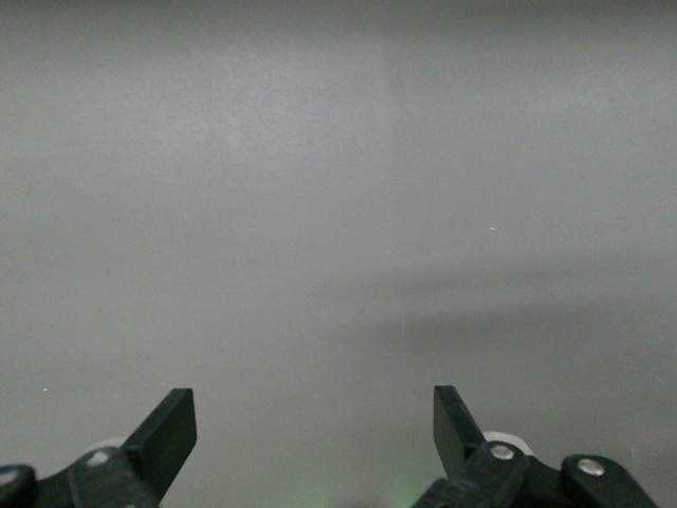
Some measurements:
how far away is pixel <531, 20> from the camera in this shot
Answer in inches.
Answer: I'd say 20.9 in.
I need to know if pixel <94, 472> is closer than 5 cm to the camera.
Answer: No
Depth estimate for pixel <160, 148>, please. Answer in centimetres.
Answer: The camera is 56.6 cm from pixel <160, 148>.
